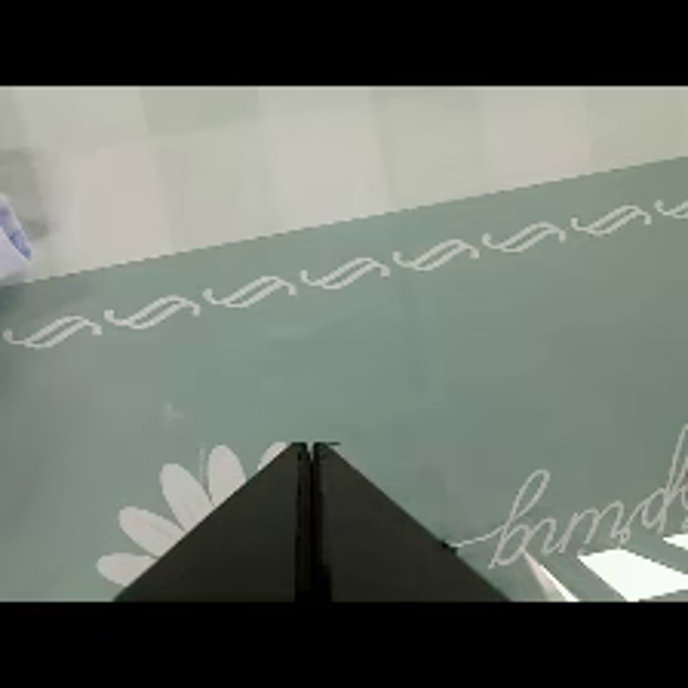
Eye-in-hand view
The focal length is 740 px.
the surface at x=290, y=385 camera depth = 11 in.
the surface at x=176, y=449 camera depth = 11 in.
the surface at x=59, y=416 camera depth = 10 in.
